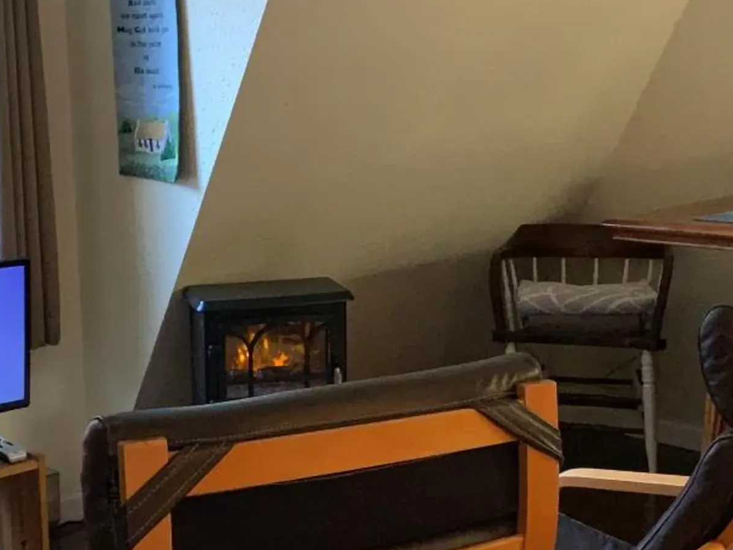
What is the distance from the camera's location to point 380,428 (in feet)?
4.64

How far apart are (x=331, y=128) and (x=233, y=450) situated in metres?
2.33

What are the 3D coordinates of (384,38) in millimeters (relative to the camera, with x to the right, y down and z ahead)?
(47, -612, 3469)

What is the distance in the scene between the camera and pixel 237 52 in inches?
128

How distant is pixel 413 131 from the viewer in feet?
12.6

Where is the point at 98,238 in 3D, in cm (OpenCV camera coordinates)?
(-78, -11, 390)

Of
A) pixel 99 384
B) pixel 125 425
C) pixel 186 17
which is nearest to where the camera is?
pixel 125 425

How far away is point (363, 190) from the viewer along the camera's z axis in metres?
3.91

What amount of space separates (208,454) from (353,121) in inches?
93.9

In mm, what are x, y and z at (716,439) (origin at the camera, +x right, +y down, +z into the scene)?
(509, 238, 1943)

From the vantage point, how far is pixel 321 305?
3608mm

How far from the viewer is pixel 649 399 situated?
400 cm

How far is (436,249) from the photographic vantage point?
4.38 m

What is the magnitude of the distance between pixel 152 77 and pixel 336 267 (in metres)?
0.91

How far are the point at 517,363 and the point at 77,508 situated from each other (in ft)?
8.90

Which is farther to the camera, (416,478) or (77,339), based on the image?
(77,339)

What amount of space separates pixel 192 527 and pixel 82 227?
8.89 feet

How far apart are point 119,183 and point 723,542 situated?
229 cm

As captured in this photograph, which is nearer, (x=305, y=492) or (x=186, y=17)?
(x=305, y=492)

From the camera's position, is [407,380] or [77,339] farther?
[77,339]

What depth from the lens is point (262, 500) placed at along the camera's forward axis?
1.38m

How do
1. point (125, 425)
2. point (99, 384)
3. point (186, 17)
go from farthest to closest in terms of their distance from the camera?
point (99, 384), point (186, 17), point (125, 425)

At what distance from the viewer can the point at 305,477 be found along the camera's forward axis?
54.5 inches
